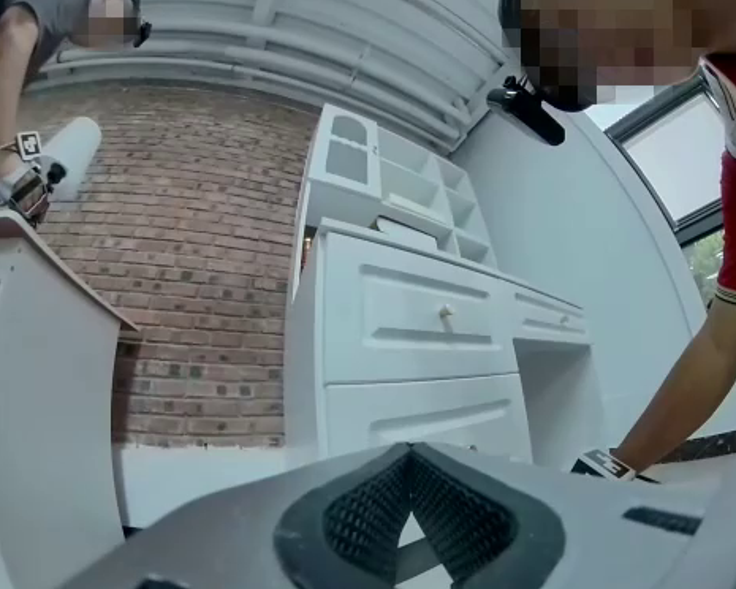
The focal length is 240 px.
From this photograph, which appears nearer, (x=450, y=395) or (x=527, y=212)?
(x=450, y=395)

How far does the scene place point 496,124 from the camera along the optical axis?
5.599 feet

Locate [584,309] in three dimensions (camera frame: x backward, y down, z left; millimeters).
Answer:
(-940, 43, -1111)

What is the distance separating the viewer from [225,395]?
0.749 m

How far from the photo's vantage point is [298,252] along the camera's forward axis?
75.8 centimetres

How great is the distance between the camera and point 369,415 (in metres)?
0.266

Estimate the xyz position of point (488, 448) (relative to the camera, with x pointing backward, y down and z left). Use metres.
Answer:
(-0.304, 0.248, -0.190)

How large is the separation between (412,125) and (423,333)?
2099mm

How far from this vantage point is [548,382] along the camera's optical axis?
0.813 meters

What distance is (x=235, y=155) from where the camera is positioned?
3.852 feet

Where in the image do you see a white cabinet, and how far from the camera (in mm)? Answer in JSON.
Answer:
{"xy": [417, 320], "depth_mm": 356}

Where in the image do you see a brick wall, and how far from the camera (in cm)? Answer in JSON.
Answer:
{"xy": [197, 257], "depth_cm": 90.3}

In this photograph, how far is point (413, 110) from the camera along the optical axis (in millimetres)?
1663

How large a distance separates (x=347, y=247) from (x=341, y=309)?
9.9 cm

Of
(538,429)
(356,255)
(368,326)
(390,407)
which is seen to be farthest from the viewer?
(538,429)

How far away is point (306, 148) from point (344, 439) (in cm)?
162.7

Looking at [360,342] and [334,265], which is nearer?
[360,342]

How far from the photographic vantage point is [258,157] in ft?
4.044

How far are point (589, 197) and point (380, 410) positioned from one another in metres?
1.579
